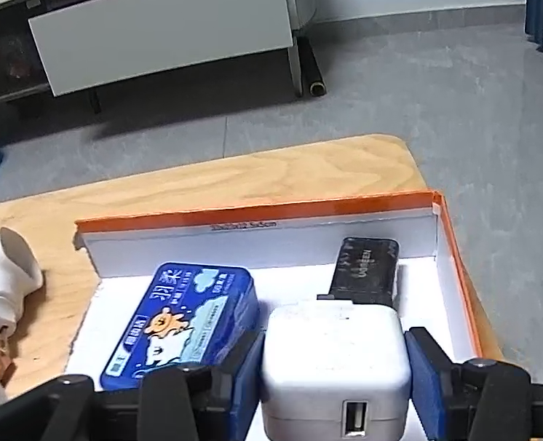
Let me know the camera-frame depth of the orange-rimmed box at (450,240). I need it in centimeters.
26.7
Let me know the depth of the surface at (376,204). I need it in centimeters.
30.3
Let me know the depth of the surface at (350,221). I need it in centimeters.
31.1
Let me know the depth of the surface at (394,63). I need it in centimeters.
149.9
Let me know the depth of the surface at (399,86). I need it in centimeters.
137.6
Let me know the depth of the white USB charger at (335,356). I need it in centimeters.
11.6
